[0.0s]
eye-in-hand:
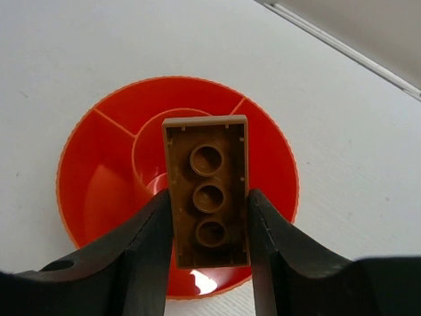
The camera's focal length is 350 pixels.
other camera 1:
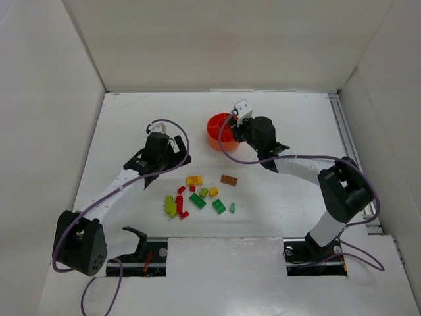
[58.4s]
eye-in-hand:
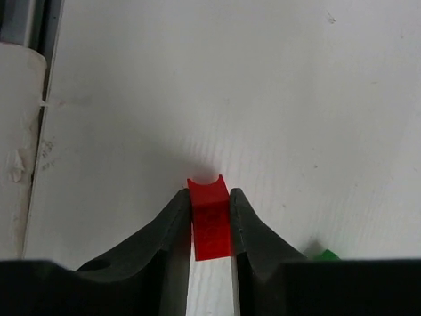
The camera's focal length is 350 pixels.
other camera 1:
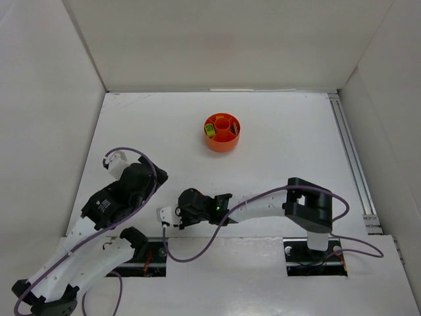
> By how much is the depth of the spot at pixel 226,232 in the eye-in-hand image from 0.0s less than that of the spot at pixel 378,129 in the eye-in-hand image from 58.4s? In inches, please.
1.5 inches
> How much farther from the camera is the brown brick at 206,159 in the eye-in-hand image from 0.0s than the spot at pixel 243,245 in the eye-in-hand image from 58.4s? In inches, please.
2.1 inches
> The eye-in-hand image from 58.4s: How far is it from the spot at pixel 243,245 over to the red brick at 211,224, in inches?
2.1 inches
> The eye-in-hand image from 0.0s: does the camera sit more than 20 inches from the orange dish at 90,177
no
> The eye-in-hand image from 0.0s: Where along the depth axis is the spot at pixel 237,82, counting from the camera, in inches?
14.9 inches
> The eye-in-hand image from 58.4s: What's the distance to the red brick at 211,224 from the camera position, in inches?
5.5 inches
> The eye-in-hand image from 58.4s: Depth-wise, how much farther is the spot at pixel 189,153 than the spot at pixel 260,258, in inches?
3.1 inches
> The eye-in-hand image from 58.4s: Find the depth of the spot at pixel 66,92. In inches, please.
5.5 inches
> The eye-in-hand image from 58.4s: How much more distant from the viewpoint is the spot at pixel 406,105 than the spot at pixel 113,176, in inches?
1.5 inches
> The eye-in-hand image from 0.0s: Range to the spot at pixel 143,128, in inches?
7.9 inches
